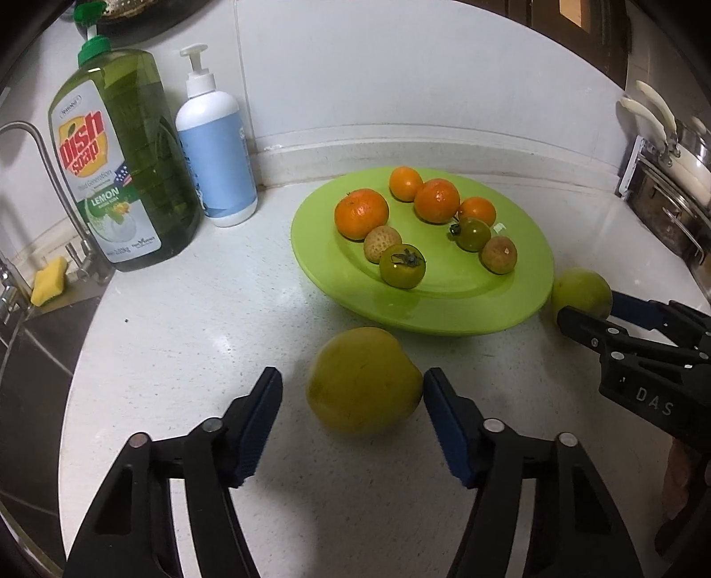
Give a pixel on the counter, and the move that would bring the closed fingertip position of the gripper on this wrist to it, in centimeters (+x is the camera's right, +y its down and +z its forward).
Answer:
(199, 320), offset (-10.9, -2.1, 4.3)

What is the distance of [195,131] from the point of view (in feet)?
0.538

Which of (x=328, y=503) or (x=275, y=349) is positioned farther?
(x=275, y=349)

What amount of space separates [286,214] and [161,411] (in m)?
0.208

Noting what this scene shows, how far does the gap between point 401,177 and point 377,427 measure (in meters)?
0.219

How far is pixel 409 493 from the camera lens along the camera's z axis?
0.342 feet

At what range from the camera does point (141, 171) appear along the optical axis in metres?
0.154

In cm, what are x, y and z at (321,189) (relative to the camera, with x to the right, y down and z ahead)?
(-2.9, -10.8, 24.4)

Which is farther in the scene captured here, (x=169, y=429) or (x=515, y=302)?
(x=515, y=302)

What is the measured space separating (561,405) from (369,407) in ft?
0.419

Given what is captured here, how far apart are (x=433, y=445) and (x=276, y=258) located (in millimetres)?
175

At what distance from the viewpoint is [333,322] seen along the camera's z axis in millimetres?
171

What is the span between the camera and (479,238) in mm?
189

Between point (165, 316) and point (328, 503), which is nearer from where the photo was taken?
point (328, 503)

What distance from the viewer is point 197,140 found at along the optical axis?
17.1cm

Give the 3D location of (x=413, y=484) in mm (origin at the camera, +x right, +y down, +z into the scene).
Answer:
(30, 87, 107)

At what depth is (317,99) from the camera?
9.50 inches

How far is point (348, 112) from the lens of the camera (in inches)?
10.21
